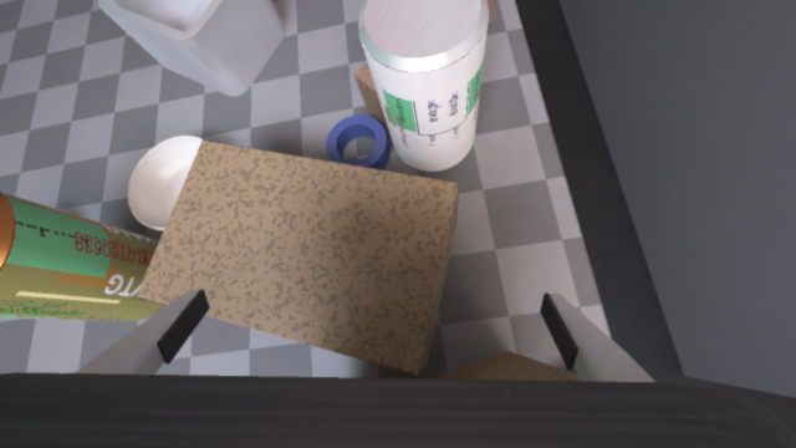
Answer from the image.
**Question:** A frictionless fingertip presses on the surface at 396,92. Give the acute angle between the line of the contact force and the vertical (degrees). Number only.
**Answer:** 90

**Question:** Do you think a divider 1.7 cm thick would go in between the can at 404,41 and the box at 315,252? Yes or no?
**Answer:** Yes

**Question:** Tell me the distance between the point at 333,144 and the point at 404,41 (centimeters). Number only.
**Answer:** 12.4

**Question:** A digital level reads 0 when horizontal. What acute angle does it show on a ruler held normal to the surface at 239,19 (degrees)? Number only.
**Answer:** 0

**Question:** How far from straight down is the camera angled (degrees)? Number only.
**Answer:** 18

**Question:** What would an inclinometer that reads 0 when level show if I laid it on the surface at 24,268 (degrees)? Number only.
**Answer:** 90

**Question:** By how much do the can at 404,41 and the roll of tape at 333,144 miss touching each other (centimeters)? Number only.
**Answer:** 0.3

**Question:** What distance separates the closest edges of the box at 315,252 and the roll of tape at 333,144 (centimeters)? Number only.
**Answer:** 1.8

